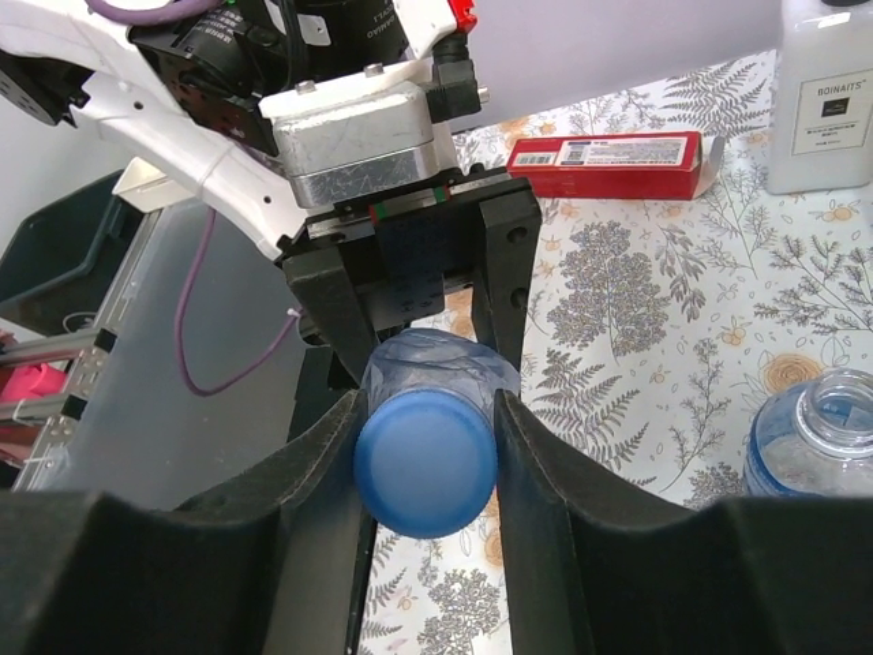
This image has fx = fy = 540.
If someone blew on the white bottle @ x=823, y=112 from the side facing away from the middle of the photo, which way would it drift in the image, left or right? Left
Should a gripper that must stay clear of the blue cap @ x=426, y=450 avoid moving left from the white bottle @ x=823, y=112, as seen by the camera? Yes
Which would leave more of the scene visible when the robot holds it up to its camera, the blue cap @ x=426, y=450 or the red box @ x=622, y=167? The blue cap
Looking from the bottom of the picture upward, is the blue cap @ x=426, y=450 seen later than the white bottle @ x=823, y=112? No
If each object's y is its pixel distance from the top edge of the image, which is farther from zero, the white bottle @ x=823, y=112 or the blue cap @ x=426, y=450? The blue cap
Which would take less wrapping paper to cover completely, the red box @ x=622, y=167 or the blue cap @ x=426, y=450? The blue cap
